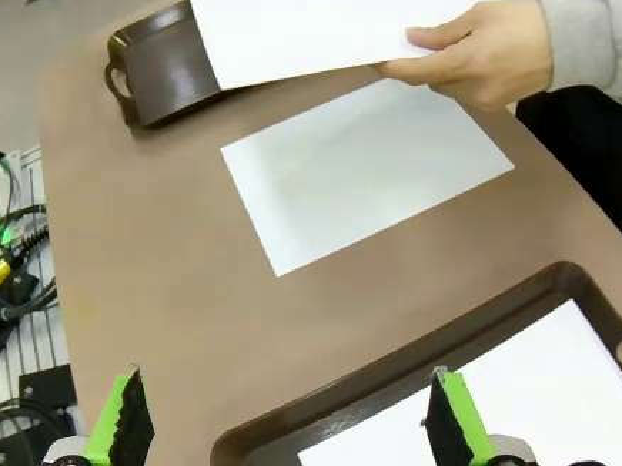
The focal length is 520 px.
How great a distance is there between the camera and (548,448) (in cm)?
38.9

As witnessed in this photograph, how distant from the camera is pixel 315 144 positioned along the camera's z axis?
0.623m

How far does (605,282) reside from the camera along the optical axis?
18.29 inches

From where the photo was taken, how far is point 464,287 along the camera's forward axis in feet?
1.611

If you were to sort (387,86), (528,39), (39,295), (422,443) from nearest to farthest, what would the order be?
(528,39) < (422,443) < (387,86) < (39,295)

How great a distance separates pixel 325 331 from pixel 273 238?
0.125 m

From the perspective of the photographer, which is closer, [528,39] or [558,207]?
[528,39]

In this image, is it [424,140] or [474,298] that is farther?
[424,140]

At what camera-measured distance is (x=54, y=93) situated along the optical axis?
799 millimetres

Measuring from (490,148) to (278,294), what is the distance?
0.298 m

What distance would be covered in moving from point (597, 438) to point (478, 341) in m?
0.147

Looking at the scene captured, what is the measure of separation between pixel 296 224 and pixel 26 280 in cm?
49.4

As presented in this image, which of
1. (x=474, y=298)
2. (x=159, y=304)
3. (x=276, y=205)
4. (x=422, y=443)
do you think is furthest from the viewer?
(x=276, y=205)

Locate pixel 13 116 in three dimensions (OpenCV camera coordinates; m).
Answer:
(-1.514, -0.601, 2.281)

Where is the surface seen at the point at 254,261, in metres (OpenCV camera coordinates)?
(-0.060, 0.030, 0.547)

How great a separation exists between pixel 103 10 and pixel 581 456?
3.147 metres

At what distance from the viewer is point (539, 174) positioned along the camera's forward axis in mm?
547

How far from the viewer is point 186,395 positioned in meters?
0.477

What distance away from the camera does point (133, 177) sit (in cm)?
64.7

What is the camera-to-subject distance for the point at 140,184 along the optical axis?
0.638m

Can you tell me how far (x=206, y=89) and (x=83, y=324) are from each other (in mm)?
370

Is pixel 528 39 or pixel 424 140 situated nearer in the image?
pixel 528 39

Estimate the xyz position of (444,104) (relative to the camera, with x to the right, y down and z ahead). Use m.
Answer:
(0.170, -0.162, 0.627)
